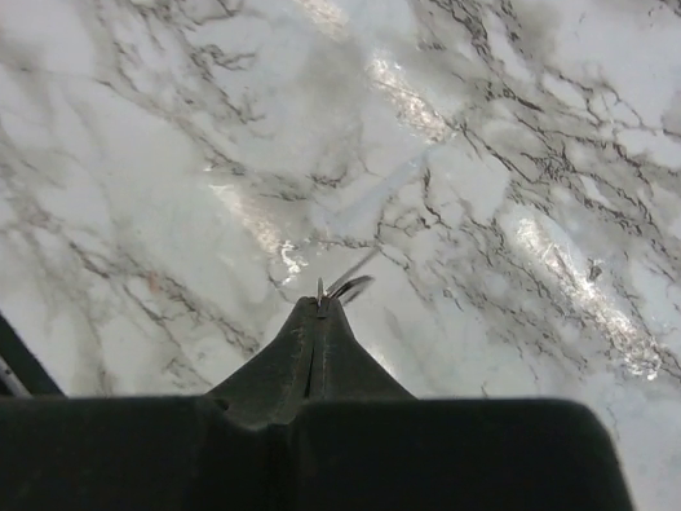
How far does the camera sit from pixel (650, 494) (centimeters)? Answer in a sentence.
Pixel (650, 494) sits about 24.9 cm away.
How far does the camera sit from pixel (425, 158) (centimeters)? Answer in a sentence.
Pixel (425, 158) sits about 25.0 cm away.
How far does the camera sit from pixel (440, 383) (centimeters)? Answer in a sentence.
Pixel (440, 383) sits about 26.2 cm away.
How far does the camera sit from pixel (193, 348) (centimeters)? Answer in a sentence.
Pixel (193, 348) sits about 28.5 cm away.
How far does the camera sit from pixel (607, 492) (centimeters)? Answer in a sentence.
Pixel (607, 492) sits about 3.0 cm away.
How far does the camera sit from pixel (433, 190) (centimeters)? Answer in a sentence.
Pixel (433, 190) sits about 25.1 cm away.
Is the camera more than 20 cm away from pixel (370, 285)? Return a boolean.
true
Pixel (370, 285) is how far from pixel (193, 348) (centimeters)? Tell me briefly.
About 10.7 cm, straight-line.
